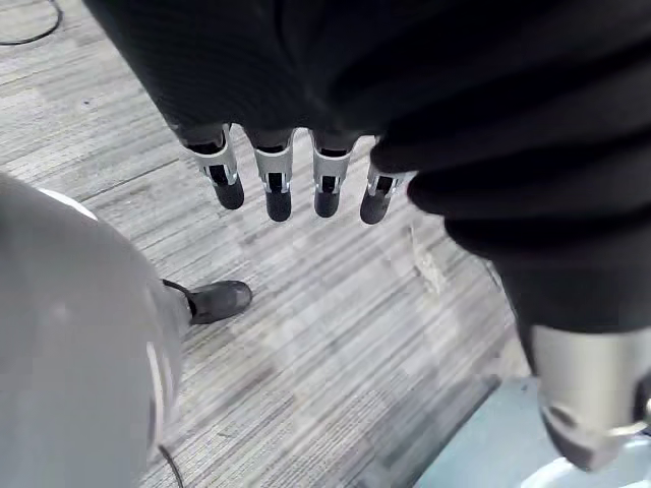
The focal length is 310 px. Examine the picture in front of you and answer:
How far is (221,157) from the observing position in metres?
0.131

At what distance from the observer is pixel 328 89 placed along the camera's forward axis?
0.060 metres

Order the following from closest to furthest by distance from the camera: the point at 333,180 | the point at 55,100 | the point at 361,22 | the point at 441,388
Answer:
the point at 361,22, the point at 333,180, the point at 55,100, the point at 441,388

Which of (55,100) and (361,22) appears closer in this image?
(361,22)

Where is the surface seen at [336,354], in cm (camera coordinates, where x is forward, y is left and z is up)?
(63.4, -0.5, -20.9)

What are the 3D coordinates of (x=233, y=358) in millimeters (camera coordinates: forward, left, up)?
(566, 185, -194)

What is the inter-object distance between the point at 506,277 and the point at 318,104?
0.057m

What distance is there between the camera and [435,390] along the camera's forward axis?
0.699 meters

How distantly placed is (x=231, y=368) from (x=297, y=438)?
18.3 centimetres

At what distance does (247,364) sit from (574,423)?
22.17 inches

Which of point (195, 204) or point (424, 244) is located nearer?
point (195, 204)

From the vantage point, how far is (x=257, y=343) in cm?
58.5

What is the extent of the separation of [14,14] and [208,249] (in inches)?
22.04

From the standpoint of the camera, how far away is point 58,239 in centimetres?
19.4

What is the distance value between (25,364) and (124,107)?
594mm

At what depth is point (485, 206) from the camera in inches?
2.46

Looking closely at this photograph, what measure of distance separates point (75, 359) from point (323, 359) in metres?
0.488

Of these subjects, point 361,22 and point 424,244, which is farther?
point 424,244

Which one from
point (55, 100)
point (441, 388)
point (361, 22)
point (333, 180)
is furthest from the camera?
point (441, 388)

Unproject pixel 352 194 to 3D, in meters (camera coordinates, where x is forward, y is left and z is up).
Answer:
(0.723, -0.044, 0.138)

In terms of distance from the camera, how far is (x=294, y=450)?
572 mm

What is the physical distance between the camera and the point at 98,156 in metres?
0.552

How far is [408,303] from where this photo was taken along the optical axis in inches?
28.26
